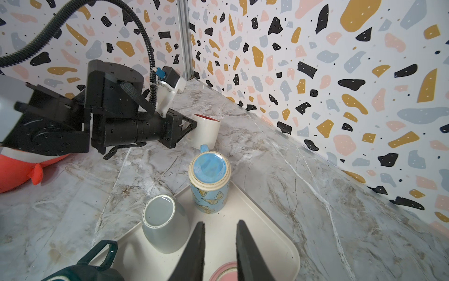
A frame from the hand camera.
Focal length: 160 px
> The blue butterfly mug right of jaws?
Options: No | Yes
No
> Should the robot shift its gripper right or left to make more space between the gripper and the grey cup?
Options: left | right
right
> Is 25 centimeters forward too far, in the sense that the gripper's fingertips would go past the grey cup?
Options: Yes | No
Yes
